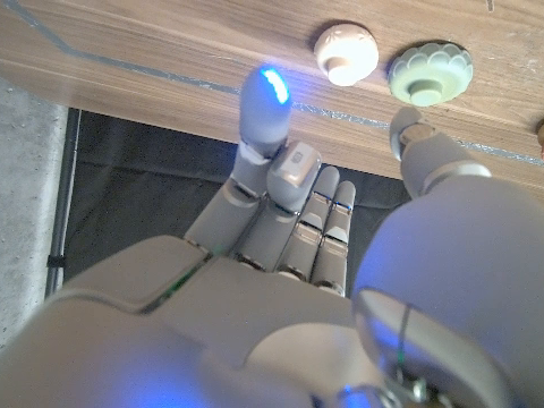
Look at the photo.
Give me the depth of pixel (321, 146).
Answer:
466 millimeters
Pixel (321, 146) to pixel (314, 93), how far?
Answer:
187 millimeters
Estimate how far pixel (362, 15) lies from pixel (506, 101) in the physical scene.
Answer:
165 millimeters
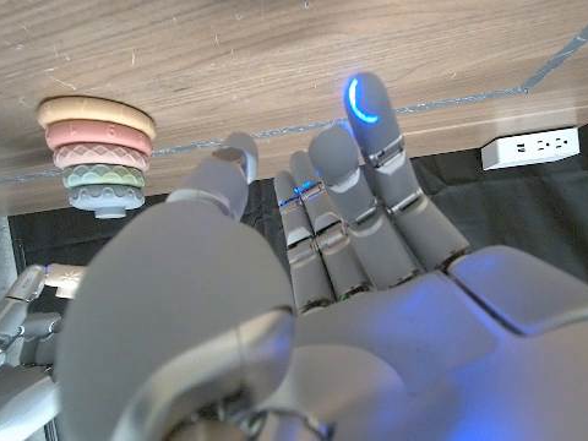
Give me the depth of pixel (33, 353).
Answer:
296 millimeters
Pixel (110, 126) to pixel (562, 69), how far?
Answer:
454 millimeters
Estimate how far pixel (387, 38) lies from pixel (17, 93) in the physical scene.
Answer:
305 millimeters
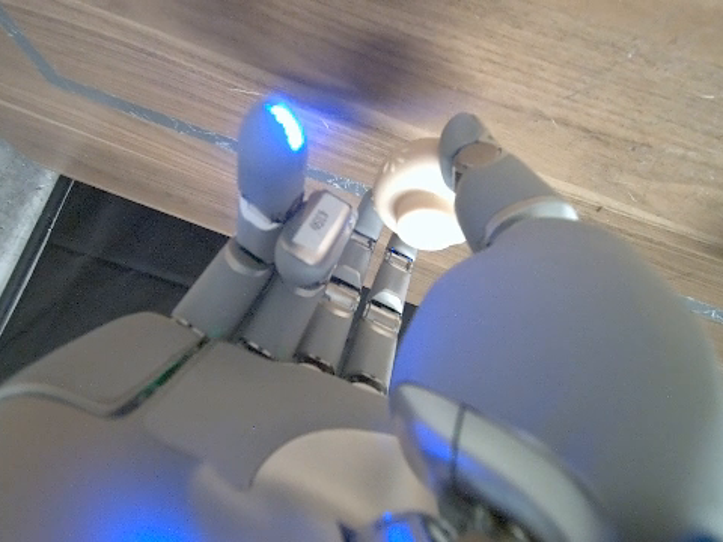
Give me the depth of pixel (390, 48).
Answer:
169 millimeters
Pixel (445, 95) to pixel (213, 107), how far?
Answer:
168 millimeters
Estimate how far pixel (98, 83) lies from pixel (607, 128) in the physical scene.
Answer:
348 millimeters
